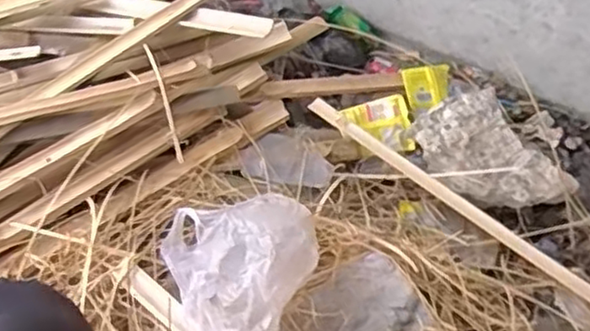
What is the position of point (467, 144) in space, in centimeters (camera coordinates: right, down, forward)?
(26.9, -3.4, 109.4)

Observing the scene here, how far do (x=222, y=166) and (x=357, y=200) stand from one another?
0.729 feet

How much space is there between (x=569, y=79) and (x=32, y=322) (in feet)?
3.199

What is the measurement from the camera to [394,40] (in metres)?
1.268

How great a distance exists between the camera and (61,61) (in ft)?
3.516

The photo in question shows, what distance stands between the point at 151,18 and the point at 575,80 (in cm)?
69.9

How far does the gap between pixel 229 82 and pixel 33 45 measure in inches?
12.84

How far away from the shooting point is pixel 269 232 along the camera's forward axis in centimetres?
82.9

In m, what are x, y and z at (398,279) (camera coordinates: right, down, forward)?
(0.136, 0.151, 0.927)

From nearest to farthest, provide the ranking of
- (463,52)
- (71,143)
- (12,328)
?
(12,328) → (71,143) → (463,52)

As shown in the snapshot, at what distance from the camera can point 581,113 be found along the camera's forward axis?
3.920 feet

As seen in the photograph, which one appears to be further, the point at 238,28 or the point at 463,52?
the point at 463,52

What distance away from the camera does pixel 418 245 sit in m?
0.999

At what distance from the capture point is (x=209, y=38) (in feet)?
3.671

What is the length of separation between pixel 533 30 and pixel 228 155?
53.3cm

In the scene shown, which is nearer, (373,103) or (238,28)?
(238,28)

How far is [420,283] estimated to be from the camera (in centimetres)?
93.9

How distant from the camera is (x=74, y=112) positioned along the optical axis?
99.6cm

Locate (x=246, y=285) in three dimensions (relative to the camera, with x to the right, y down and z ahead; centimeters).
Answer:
(-5.9, 14.4, 81.1)

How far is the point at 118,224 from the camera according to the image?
976mm

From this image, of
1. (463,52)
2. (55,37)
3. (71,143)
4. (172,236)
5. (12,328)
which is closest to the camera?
(12,328)

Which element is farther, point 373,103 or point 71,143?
point 373,103

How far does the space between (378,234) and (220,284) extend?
0.283 metres
